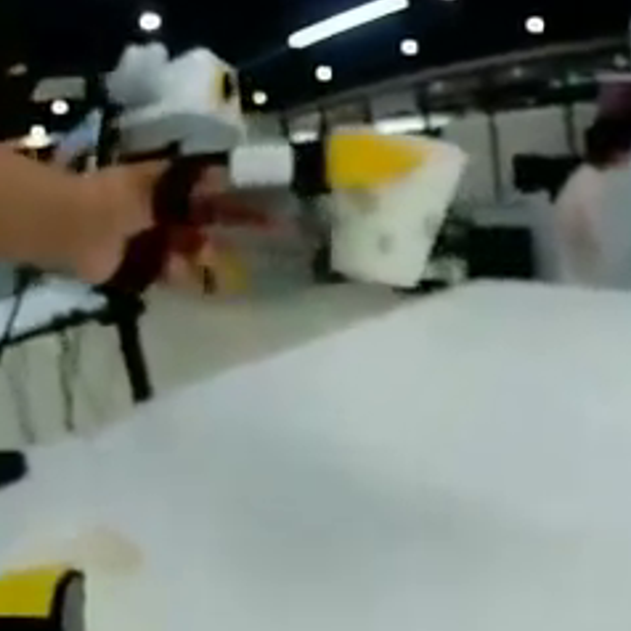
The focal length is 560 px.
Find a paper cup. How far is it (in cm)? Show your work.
Pixel: (388, 226)
Edges: (350, 191), (441, 227)
Size in the image = √((441 − 350)² + (227 − 191)²) = 98 px
Real size ≈ 5.5 cm
Depth = focal length × real size ÷ size in the image = 560 × 5.5 ÷ 98 = 31.4 cm
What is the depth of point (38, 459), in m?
0.548
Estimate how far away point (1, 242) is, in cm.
25.2
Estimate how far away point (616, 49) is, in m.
4.845
